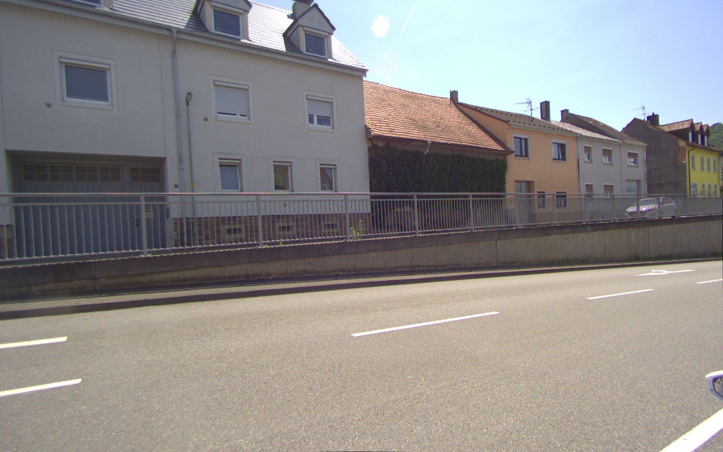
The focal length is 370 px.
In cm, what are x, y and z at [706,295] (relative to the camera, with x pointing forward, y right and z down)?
(866, 801, 149)

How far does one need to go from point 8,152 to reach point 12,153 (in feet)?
0.74

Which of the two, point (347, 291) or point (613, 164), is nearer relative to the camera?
point (347, 291)

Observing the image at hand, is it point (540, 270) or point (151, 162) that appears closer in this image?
point (540, 270)

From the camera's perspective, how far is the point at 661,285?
10.1m

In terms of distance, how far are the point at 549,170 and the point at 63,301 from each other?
28.8 metres

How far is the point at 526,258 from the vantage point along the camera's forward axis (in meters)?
14.6

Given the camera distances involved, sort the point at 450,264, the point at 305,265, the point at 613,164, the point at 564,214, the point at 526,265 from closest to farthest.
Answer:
the point at 305,265, the point at 450,264, the point at 526,265, the point at 564,214, the point at 613,164

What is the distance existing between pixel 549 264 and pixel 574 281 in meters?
3.37

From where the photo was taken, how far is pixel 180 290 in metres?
7.65

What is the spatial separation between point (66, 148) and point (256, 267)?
816 cm

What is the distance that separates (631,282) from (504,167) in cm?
1492

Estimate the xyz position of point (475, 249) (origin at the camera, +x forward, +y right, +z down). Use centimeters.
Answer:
(1311, 394, 72)

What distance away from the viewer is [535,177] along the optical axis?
2645cm

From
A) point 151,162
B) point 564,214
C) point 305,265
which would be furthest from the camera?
point 564,214

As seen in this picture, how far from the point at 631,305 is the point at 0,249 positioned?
16.5 m

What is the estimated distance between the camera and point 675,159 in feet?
140

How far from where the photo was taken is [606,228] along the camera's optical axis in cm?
1780

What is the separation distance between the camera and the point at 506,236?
14.0 metres

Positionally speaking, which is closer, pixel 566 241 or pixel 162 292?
pixel 162 292

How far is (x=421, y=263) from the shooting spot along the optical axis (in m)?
11.8

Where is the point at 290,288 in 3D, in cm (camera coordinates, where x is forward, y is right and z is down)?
(839, -166, 130)

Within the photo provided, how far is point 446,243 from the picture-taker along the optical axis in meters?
12.4
